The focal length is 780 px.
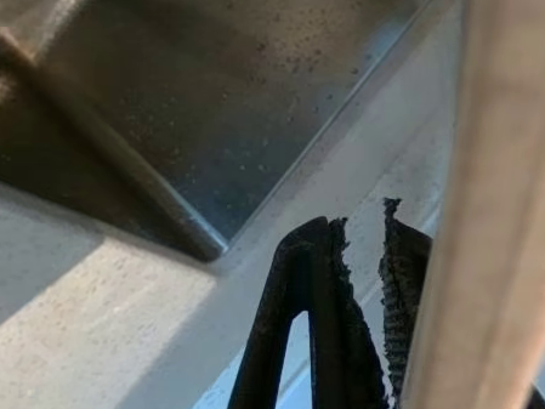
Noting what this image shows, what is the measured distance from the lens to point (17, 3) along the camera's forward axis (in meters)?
0.507

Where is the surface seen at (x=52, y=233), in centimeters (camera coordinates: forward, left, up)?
(31.5, 8.8, -1.2)

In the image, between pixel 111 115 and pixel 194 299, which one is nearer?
pixel 194 299

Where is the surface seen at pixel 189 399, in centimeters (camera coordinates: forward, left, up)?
(53.2, 5.7, -13.5)

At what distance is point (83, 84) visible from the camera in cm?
52.9

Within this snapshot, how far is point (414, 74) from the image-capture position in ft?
1.588

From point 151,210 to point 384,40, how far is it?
17.3 centimetres

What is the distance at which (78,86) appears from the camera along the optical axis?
1.739 feet

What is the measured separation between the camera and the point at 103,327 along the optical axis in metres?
0.388

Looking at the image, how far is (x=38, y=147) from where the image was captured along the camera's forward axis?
0.424 metres

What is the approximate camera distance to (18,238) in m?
0.301

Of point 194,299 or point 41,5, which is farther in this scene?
point 41,5

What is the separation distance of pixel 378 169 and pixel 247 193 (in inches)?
3.77

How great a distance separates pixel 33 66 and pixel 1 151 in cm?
18.5

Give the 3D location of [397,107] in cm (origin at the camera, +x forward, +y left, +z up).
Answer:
(49.3, -7.8, 6.0)

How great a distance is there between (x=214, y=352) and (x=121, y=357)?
10.2 cm

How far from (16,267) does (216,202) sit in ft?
0.618

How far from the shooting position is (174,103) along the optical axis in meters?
0.507

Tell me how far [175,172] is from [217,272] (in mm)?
76

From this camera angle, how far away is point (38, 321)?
0.343m
